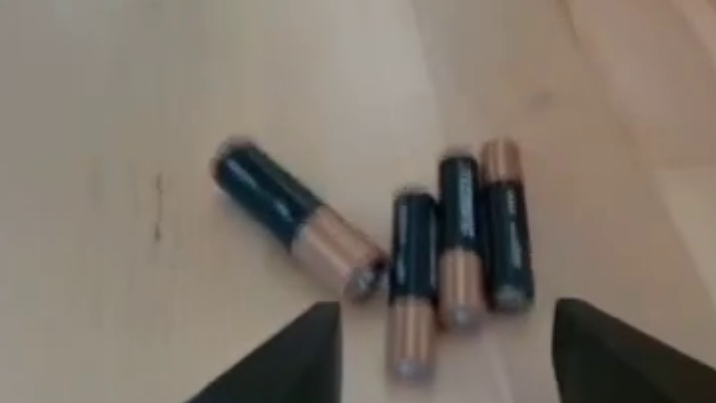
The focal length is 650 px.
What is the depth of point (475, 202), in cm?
14.8
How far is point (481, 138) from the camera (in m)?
0.175
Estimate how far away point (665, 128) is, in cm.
17.6
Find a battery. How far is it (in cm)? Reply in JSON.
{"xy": [336, 250], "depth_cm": 13.8}
